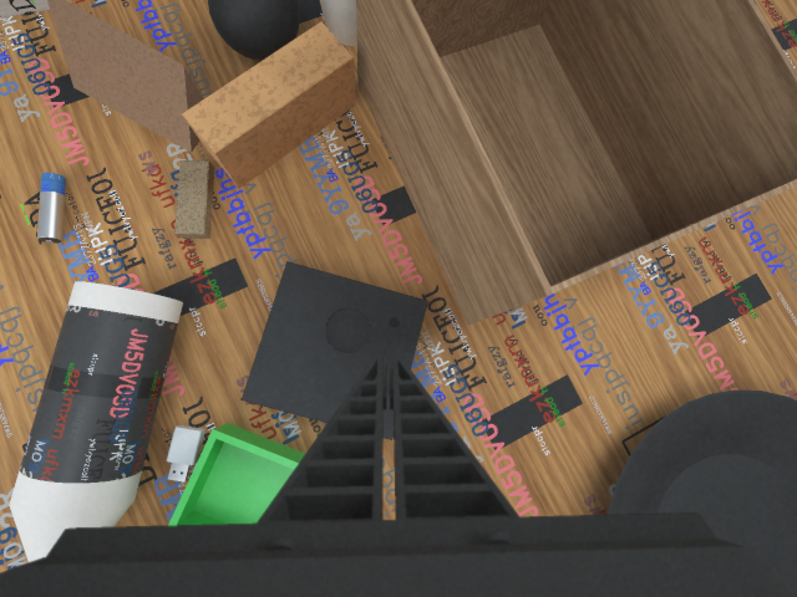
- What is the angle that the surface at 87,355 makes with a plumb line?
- 86°
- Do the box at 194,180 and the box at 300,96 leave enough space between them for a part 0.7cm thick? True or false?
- False
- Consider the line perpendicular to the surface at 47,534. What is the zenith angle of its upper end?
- 27°
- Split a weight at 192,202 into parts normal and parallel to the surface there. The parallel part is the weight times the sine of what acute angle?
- 0°
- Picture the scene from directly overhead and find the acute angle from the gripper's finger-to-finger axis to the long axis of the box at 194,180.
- 90°
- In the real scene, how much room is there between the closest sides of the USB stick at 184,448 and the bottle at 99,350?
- 1.3cm
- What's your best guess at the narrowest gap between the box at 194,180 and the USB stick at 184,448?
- 13.9cm
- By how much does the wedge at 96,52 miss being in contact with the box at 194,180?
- 1.3cm
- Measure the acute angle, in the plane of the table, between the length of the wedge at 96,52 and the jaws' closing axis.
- 29°
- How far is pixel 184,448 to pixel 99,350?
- 9.0cm
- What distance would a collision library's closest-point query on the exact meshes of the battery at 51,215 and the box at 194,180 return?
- 8.2cm
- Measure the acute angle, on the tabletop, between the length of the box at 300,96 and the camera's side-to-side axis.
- 41°
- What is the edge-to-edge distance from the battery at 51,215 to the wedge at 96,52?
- 6.6cm
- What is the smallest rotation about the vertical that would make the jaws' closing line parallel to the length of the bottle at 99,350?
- 81°
